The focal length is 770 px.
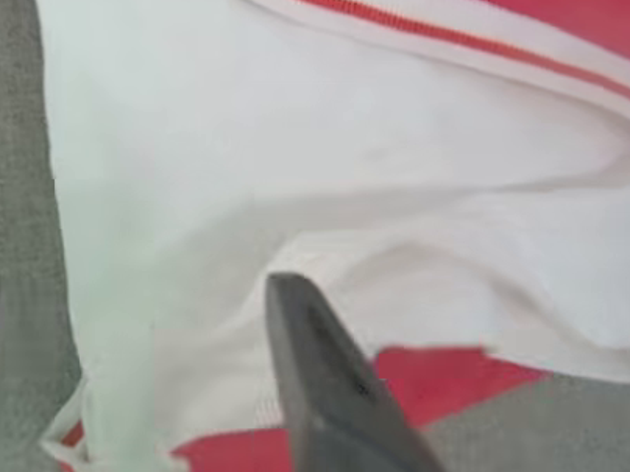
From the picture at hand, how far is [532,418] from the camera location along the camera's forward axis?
0.677 ft

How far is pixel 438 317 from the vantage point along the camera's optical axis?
176mm

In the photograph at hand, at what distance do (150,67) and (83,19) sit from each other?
16 millimetres

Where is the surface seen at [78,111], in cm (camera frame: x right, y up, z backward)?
(-4.4, 2.4, -13.8)

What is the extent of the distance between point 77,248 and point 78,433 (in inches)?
1.48

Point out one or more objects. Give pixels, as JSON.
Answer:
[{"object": "white sleeve", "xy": [309, 159]}]

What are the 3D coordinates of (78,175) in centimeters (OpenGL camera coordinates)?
(-4.5, 1.1, -14.0)

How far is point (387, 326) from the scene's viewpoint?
0.565 feet

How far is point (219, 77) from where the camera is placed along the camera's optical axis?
14.8cm

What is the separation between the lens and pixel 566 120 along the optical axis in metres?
0.185

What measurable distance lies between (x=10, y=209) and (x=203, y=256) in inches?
1.53

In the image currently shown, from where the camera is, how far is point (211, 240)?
5.96 inches

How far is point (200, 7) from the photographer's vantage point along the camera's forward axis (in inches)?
5.71

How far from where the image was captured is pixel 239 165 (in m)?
0.152
